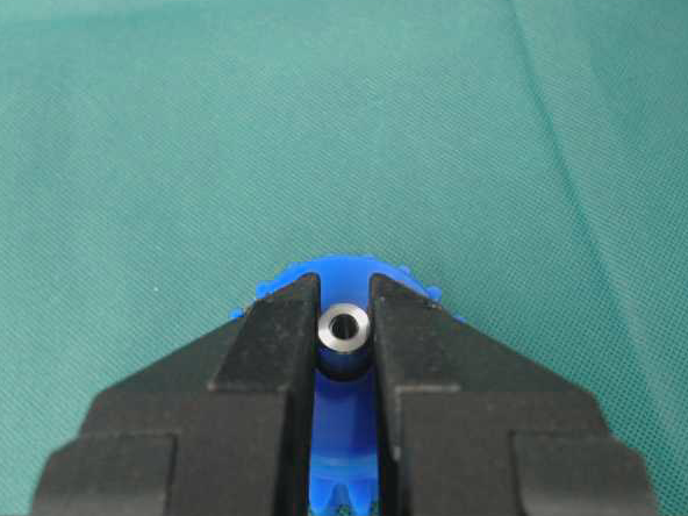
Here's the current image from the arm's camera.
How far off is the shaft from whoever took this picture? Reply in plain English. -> In this image, the depth of the shaft is roughly 15.0 cm.
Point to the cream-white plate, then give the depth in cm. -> There isn't a cream-white plate in this view.
